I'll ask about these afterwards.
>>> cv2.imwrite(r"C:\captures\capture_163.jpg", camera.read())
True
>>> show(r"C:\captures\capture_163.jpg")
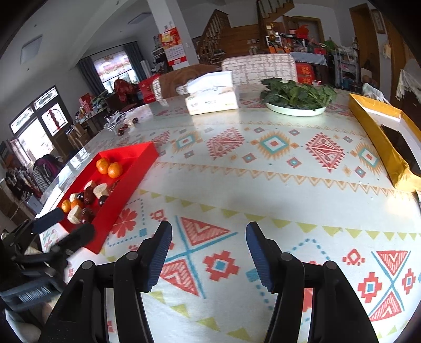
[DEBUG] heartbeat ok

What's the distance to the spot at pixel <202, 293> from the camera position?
~0.129 m
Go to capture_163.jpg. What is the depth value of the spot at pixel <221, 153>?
~0.271 m
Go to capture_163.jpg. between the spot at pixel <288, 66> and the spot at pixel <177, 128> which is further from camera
the spot at pixel <288, 66>
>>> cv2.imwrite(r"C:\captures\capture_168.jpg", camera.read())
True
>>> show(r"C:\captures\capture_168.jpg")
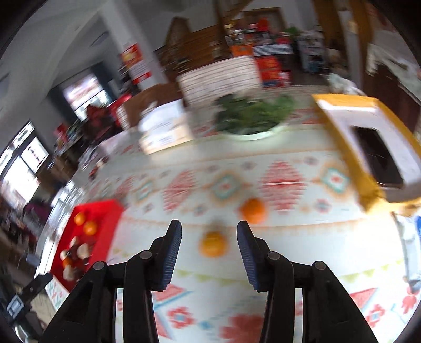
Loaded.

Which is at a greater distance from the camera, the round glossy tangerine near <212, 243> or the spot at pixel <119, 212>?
the spot at pixel <119, 212>
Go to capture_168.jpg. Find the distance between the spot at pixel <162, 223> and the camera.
~0.261 m
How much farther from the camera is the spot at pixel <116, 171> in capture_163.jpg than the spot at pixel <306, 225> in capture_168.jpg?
0.128 m
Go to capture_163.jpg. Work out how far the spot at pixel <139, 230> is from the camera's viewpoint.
~0.204 m
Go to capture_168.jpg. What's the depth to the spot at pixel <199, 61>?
~2.866 m
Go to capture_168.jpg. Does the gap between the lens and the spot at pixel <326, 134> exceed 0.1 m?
yes
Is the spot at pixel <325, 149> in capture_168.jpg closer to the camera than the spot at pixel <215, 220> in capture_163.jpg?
no
